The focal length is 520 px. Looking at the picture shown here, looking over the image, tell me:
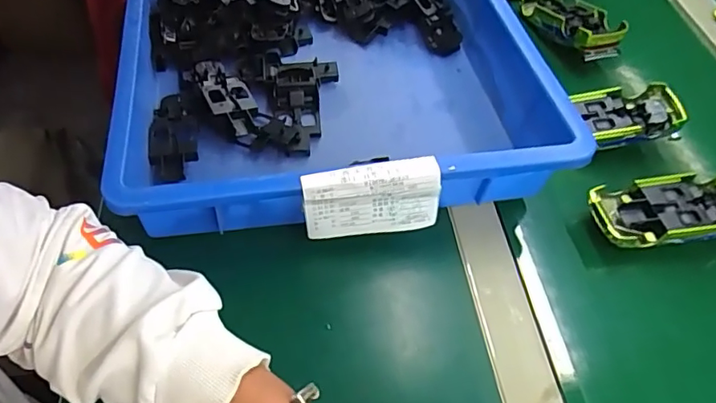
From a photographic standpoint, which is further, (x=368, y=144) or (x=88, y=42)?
(x=88, y=42)

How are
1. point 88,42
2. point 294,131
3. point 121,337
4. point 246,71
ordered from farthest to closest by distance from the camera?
1. point 88,42
2. point 246,71
3. point 294,131
4. point 121,337

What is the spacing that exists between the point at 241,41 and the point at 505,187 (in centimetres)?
29.4

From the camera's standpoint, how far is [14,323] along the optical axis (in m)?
0.273

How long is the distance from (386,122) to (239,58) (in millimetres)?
164

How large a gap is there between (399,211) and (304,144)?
11.6 cm

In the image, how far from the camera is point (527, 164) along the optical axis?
40.2 centimetres

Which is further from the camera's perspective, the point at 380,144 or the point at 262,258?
the point at 380,144

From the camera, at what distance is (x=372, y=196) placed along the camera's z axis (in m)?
0.392

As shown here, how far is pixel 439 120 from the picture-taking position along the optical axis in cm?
52.3

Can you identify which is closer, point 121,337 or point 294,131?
point 121,337

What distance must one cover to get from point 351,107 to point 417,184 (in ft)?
0.542

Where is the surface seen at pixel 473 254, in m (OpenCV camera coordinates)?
(0.092, 0.042, 0.447)

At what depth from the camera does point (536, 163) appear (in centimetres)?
40.3

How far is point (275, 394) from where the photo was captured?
27.7 centimetres

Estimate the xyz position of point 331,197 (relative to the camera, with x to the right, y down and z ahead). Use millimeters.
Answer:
(-21, -3, 382)

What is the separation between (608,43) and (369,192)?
350mm

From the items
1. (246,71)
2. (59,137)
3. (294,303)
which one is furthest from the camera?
(59,137)

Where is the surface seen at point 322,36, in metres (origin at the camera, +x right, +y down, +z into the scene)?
(-0.041, -0.183, 0.571)

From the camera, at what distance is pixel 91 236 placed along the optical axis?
1.015 feet

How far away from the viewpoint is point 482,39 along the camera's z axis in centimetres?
54.1

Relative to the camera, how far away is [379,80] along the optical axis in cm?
54.1

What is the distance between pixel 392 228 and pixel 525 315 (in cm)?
11.9
